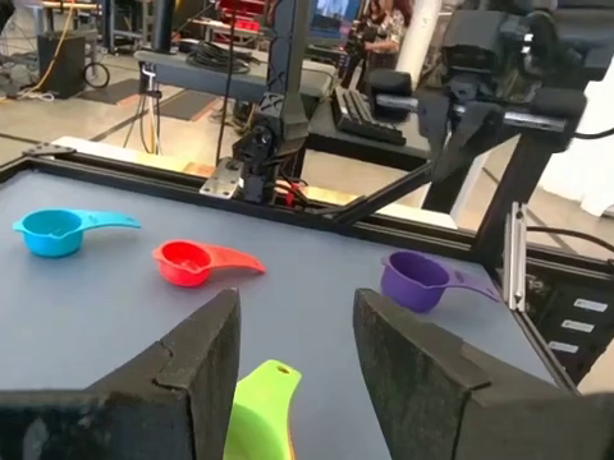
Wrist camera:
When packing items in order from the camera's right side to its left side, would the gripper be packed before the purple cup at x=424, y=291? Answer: no
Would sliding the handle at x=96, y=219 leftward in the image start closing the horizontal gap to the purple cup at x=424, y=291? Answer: no
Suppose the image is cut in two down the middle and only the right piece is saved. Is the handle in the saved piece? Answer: no
